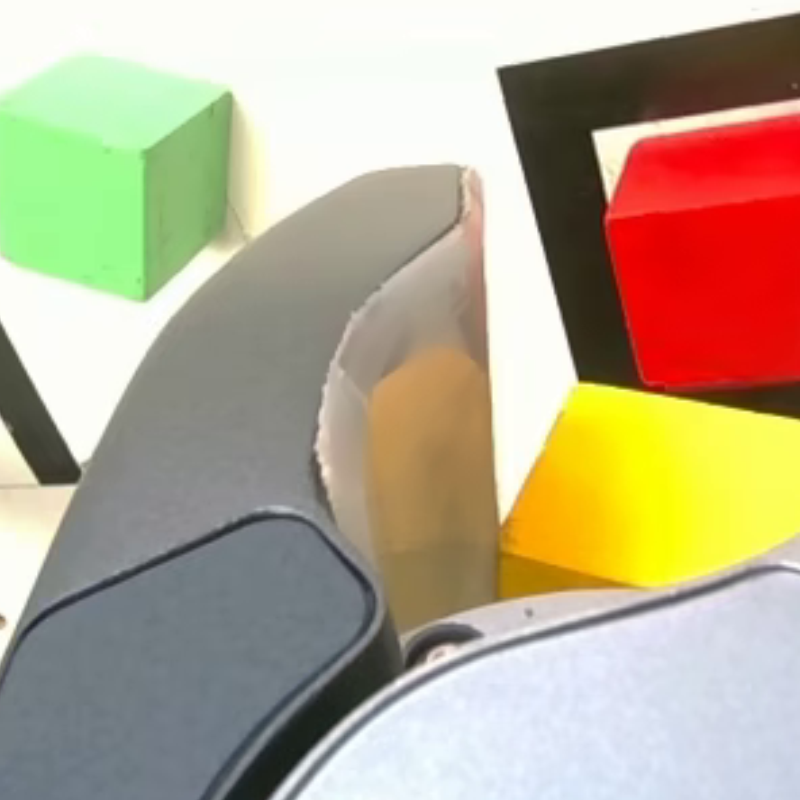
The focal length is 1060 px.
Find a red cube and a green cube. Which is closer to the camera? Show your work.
Red cube: pixel (717, 217), depth ~ 19.4 cm
Green cube: pixel (104, 150), depth ~ 22.3 cm
Compare the depths: 19.4 < 22.3
Closer to the camera: red cube
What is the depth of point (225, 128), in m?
0.256
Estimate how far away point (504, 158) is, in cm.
24.4
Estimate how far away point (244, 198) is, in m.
0.267
